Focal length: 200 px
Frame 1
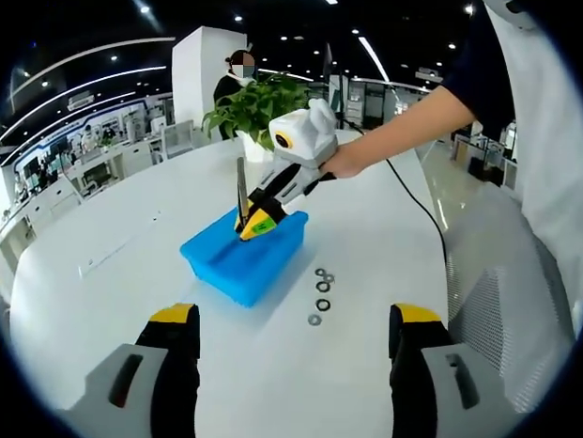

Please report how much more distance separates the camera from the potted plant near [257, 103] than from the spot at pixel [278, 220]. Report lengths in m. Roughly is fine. I'd say 0.28 metres.
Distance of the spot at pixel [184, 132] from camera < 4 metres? Yes
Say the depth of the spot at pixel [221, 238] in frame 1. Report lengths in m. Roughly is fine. Maybe 0.31 metres.
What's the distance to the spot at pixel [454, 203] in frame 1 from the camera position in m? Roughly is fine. 2.18 metres.
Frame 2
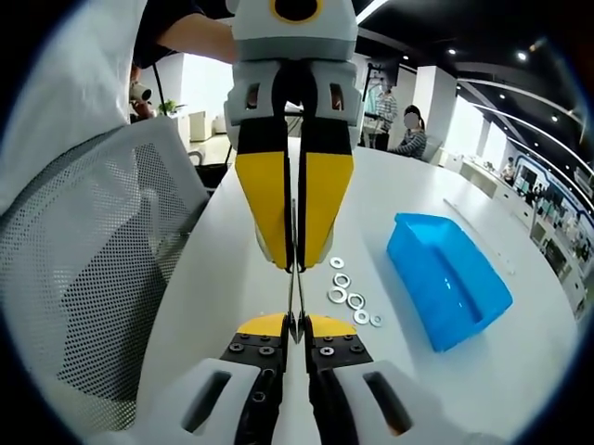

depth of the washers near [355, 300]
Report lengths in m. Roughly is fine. The depth is 0.18 metres.
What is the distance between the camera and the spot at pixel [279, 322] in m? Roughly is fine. Estimated at 0.09 metres.
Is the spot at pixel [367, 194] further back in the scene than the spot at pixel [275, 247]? Yes
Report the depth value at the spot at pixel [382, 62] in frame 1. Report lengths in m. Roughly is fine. About 3.49 metres from the camera.
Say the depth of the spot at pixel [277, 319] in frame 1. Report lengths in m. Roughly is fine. Roughly 0.21 metres.
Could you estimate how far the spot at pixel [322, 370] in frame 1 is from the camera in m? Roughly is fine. Estimated at 0.16 metres.
